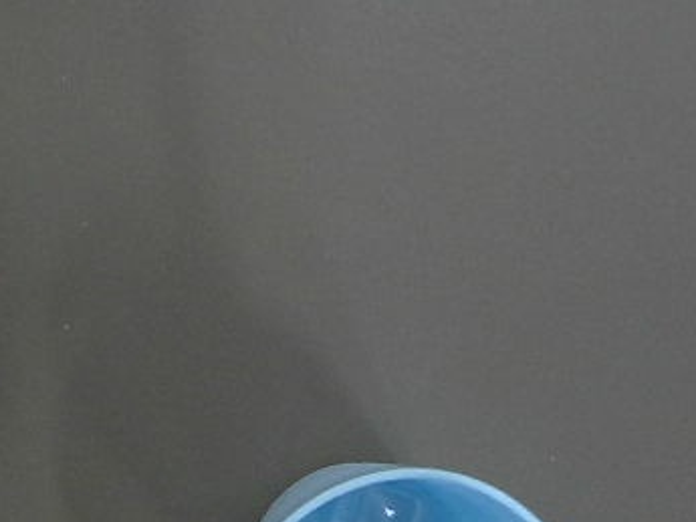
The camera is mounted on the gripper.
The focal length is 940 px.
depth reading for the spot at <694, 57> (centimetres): 29.3
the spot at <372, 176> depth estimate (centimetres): 27.3
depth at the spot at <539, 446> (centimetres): 27.5
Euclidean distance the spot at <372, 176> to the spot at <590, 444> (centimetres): 10.2
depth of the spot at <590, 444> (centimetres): 27.8
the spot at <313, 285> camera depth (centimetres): 26.8
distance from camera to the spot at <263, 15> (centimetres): 27.1
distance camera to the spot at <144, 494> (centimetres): 25.6
